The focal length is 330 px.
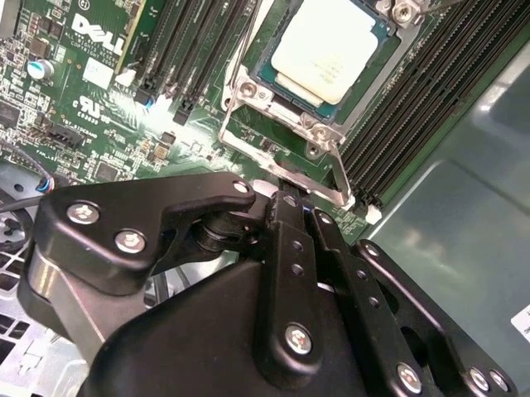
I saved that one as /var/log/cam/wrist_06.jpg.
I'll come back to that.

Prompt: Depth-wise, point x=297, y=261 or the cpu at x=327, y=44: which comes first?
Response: Point x=297, y=261 is the nearer one.

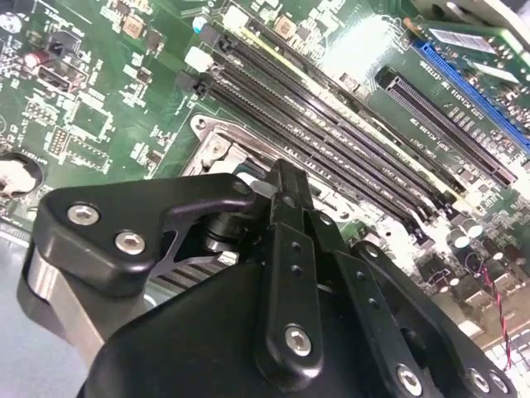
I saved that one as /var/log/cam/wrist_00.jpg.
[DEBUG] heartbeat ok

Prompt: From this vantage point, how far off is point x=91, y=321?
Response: Close to 6.3 centimetres.

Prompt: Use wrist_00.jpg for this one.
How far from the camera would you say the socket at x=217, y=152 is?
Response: 16.4 centimetres or so.

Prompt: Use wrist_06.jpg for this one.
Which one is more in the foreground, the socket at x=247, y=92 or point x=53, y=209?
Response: Closer: point x=53, y=209

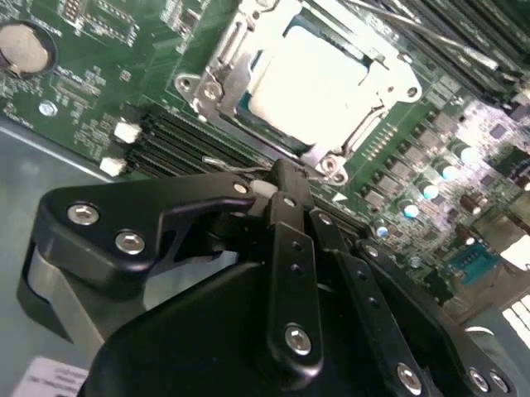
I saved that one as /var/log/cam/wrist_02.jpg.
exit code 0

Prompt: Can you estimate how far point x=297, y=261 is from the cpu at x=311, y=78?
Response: They're about 9.5 centimetres apart.

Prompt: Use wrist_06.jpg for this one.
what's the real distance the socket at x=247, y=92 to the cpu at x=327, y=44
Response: Approximately 4.6 centimetres.

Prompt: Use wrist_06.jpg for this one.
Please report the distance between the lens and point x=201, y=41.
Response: 16.4 centimetres or so.

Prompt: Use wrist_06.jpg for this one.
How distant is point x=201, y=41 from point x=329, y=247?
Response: About 12.3 centimetres, straight-line.

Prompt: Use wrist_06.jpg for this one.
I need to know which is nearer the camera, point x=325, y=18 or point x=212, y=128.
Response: Point x=325, y=18, it seems.

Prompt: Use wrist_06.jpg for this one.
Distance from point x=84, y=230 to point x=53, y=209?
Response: Around 0.8 centimetres.

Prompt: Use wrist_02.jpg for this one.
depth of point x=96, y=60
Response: Its depth is about 15.1 centimetres.

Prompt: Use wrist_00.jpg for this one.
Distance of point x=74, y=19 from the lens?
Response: 13.8 centimetres, roughly.

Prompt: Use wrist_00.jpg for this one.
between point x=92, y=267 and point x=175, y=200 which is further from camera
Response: Point x=175, y=200 lies farther out.

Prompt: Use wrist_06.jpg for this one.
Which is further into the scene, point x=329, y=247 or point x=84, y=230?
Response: Point x=329, y=247 lies farther out.

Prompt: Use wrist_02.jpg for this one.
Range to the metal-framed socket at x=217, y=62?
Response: Somewhere near 14.8 centimetres.

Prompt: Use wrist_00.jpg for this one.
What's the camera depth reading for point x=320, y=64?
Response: Approximately 14.7 centimetres.

